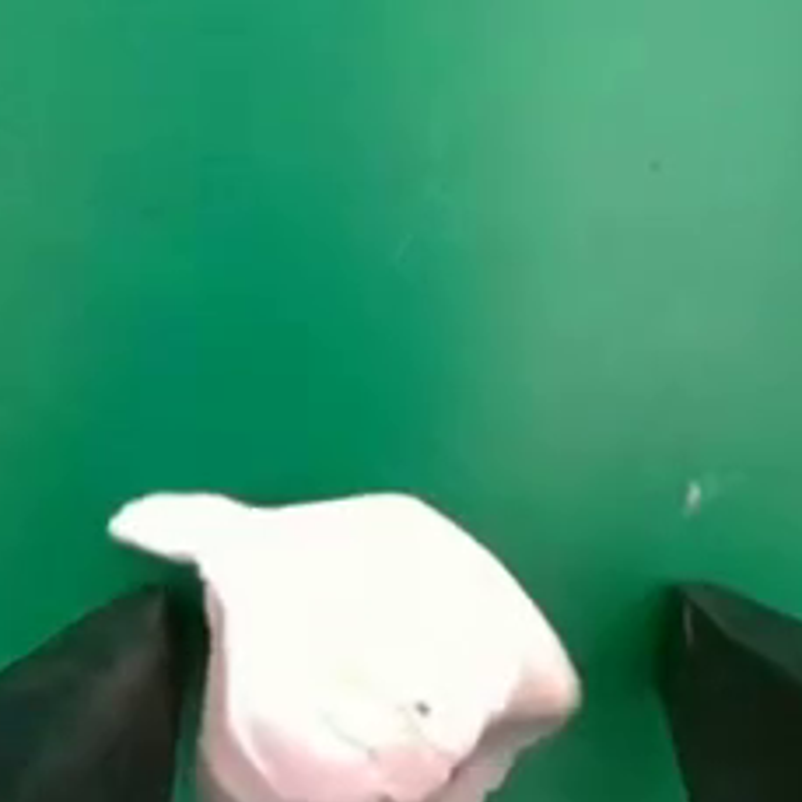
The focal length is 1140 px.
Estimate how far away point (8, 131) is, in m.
0.107
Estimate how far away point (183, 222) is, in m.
0.107
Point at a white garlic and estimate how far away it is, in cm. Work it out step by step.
Pixel: (362, 684)
Edges: (197, 755), (451, 518)
Size in the image = sqrt((451 - 197)**2 + (755 - 518)**2) = 347 px
True size ~ 3.0 cm
Distance = focal length * true size / size in the image = 1140 * 3.0 / 347 = 9.9 cm
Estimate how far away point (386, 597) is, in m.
0.096
